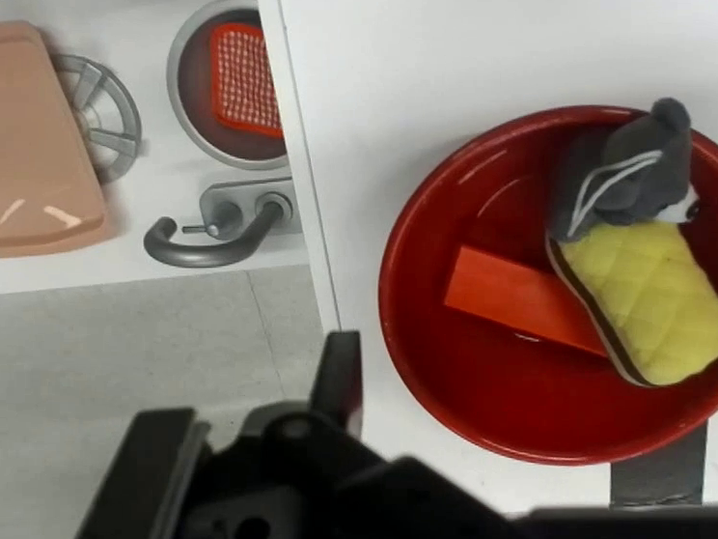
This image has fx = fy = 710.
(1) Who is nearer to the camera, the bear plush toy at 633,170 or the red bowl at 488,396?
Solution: The bear plush toy.
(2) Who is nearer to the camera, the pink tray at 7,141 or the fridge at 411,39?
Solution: The fridge.
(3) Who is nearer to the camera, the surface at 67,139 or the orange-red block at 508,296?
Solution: The orange-red block at 508,296.
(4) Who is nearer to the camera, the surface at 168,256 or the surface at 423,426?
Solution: The surface at 423,426.
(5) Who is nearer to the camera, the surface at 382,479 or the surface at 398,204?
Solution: The surface at 382,479.
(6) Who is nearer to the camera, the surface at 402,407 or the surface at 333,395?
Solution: The surface at 333,395.
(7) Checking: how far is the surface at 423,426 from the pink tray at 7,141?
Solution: Around 563 millimeters.
